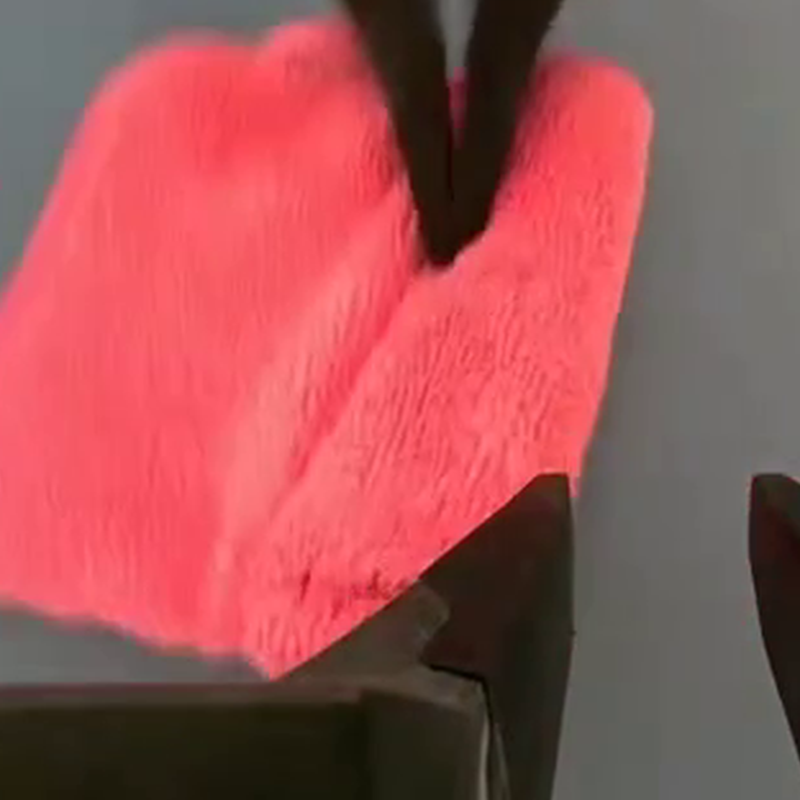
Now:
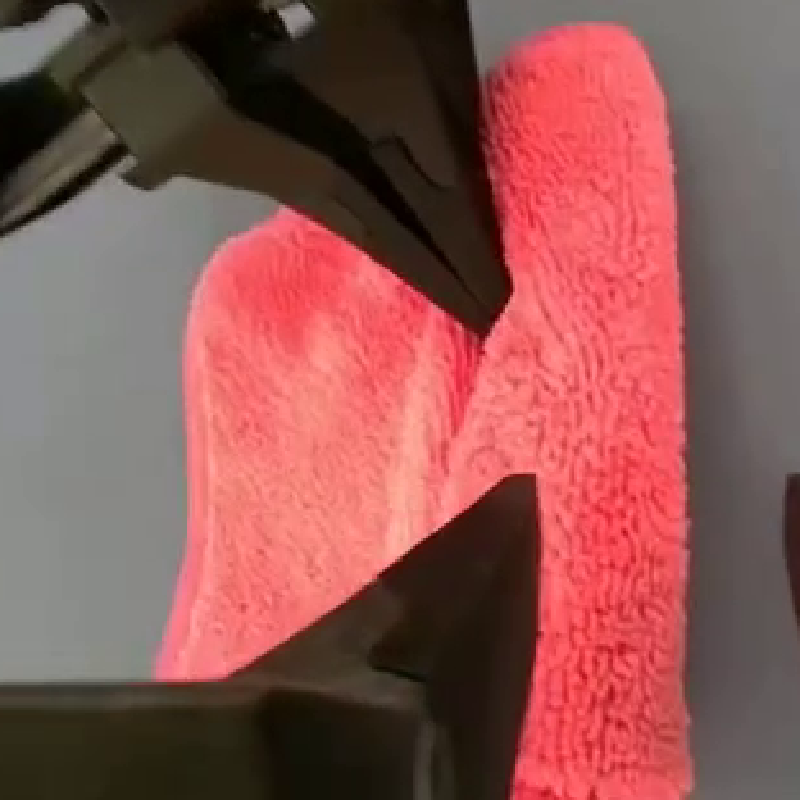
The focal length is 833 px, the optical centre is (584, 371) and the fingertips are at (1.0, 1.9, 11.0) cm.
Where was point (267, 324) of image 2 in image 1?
[202, 132]
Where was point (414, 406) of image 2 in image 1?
[339, 274]
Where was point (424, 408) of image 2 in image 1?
[352, 281]
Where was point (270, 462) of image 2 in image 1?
[145, 261]
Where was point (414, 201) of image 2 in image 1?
[455, 115]
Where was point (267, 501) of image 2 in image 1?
[126, 295]
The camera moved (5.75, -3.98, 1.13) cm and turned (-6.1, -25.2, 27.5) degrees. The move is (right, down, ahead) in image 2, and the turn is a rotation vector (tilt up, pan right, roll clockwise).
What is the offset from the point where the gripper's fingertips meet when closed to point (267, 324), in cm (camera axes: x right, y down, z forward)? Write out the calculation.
Match in image 1: (202, 132)
Lens distortion: small
Corrected for the turn = (202, 132) rotated by (6.1, 25.2, -27.5) degrees = (497, 174)
Parallax in x = 497 - 267 = 230 px
Pixels from centre = 497 - 584 = -87 px
Depth = (focal length * move right - pixels from centre * move ahead) / parallax = (833 * 5.75 - (-87) * 1.13) / 230 = (4789.75 - (-98.31)) / 230 = 4888.06 / 230 = 21.3 cm
Right of the camera = (x - centre x) * depth / focal length = (267 - 584) * 21.3 / 833 = -8.1 cm
Down from the camera = (y - centre y) * depth / focal length = (324 - 371) * 21.3 / 833 = -1.2 cm
Offset = (right, down, depth) - fingertips = (-8.1, -1.2, 21.3) - (1.0, 1.9, 11.0) = (-9.1, -3.1, 10.3) cm
Would the fingertips close on that exact spot? no
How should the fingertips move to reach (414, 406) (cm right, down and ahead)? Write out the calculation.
Match in image 1: (339, 274)
Lens distortion: small
Corrected for the turn = (339, 274) rotated by (6.1, 25.2, -27.5) degrees = (661, 226)
Parallax in x = 661 - 414 = 247 px
Pixels from centre = 661 - 584 = 77 px
Depth = (focal length * move right - pixels from centre * move ahead) / parallax = (833 * 5.75 - 77 * 1.13) / 247 = (4789.75 - 87.01) / 247 = 4702.74 / 247 = 19.0 cm
Right of the camera = (x - centre x) * depth / focal length = (414 - 584) * 19.0 / 833 = -3.9 cm
Down from the camera = (y - centre y) * depth / focal length = (406 - 371) * 19.0 / 833 = 0.8 cm
Offset = (right, down, depth) - fingertips = (-3.9, 0.8, 19.0) - (1.0, 1.9, 11.0) = (-4.9, -1.1, 8.0) cm
Would the fingertips close on that exact spot? no
